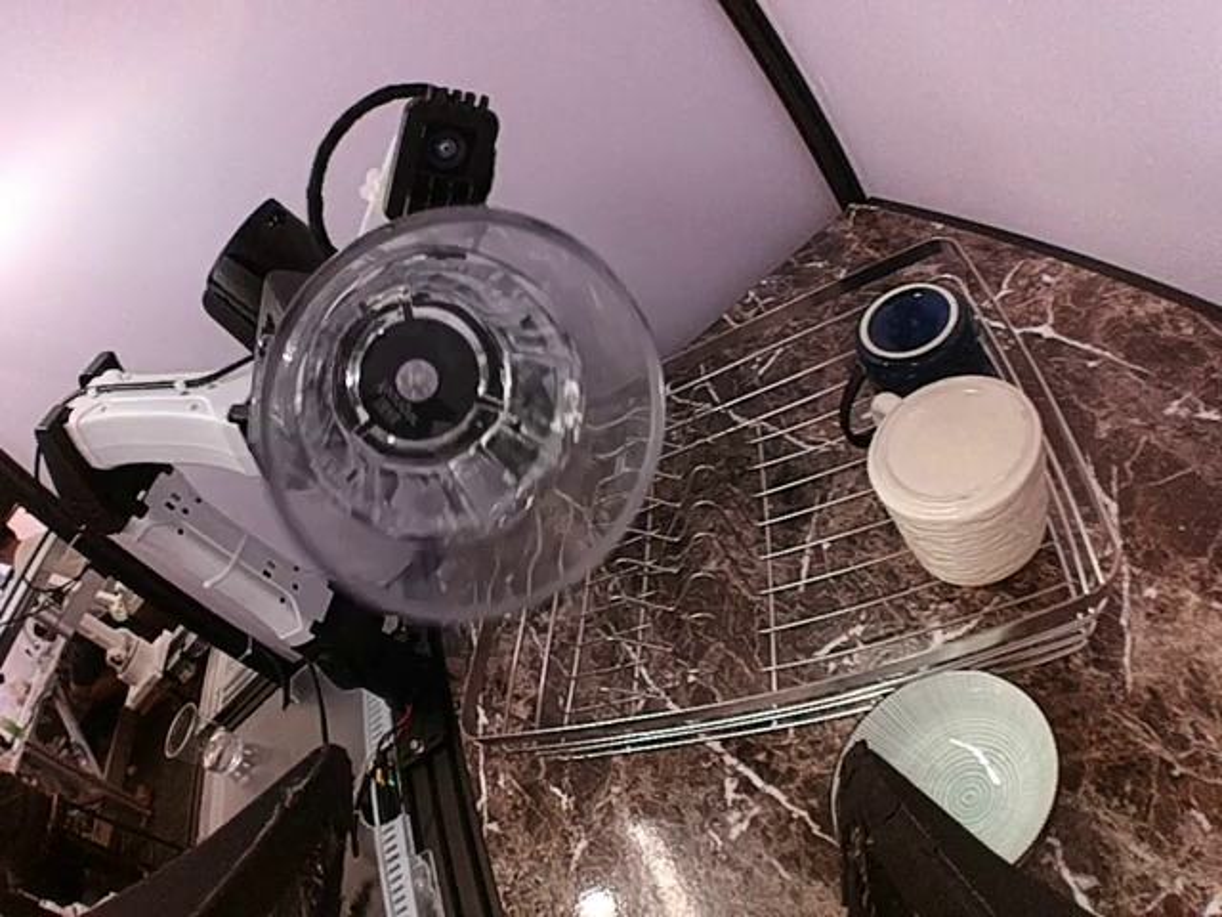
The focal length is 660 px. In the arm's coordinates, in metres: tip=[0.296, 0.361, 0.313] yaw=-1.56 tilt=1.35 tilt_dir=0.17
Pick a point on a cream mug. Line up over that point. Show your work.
Cream mug: pixel (957, 449)
Spot straight below the gripper: (929, 915)
Gap right in the image ~ 0.099 m
Gap up in the image ~ 0.201 m
Image right, in the arm's axes = (cos(yaw), sin(yaw)) = (cos(-1.56), sin(-1.56)) = (0.011, -1.000)
Image up, in the arm's axes = (-sin(yaw), cos(yaw)) = (1.000, 0.011)
Move = gap right * image right + gap up * image up = 0.099 * (0.011, -1.000) + 0.201 * (1.000, 0.011) = (0.202, -0.097) m
Goal = tip + move = (0.296, 0.361) + (0.202, -0.097) = (0.498, 0.264) m
Length of the move = sqrt(0.202**2 + (-0.097)**2) = 0.224 m
Already lined up (within 0.02 m)? 0.224 >= 0.02, so no
